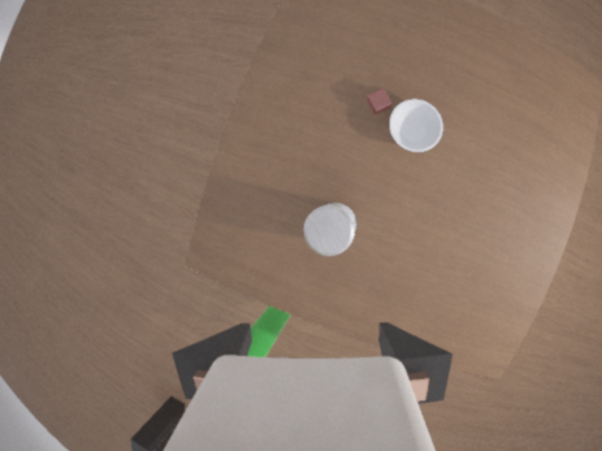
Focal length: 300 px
Does pixel 345,355 or the bowl near 416,125 sit farther from the camera?
=> Pixel 345,355
Under 30 cm from the camera, the can near 330,229?
=> No
What is the distance between the camera and the block near 379,102 in cm?
=> 47.2 cm
